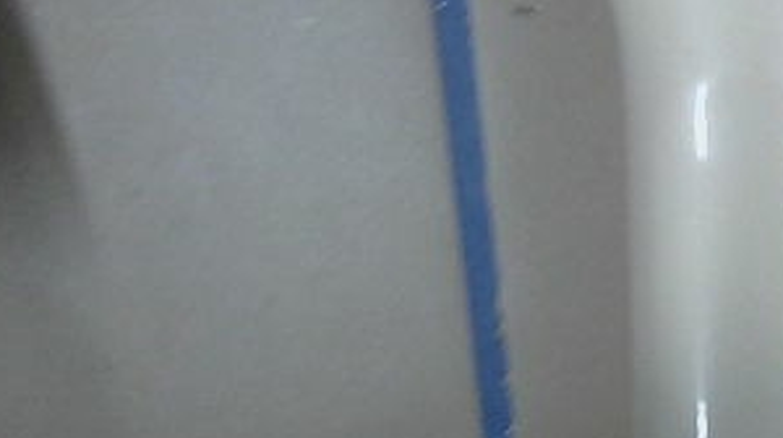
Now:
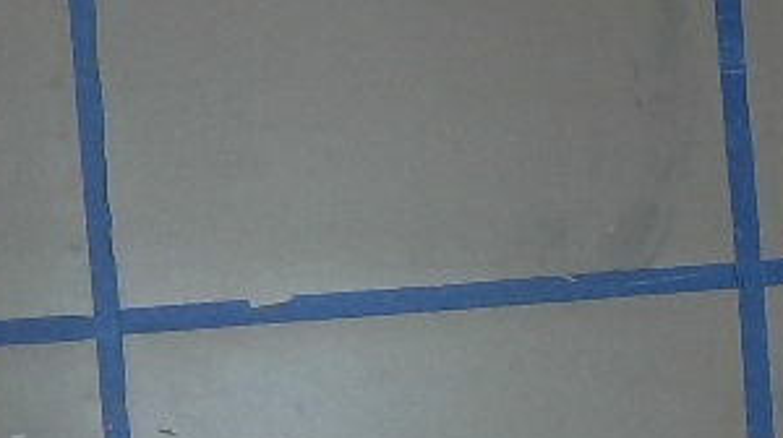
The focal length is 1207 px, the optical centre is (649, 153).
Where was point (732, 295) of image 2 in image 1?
out of view
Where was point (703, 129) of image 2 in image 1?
out of view
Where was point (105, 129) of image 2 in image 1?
out of view
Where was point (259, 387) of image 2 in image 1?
out of view
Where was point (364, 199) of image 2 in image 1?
out of view
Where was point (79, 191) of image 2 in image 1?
out of view
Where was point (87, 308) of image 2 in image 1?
out of view
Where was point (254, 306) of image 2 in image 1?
out of view
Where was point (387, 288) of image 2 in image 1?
out of view
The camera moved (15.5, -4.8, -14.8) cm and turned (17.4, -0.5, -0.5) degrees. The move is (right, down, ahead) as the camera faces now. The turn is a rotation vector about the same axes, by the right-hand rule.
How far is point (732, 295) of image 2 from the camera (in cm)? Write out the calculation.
In image 1: out of view, so can't triangulate
Estimated depth: about 45.8 cm
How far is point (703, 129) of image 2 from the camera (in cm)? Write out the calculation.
In image 1: out of view, so can't triangulate
Estimated depth: about 45.6 cm
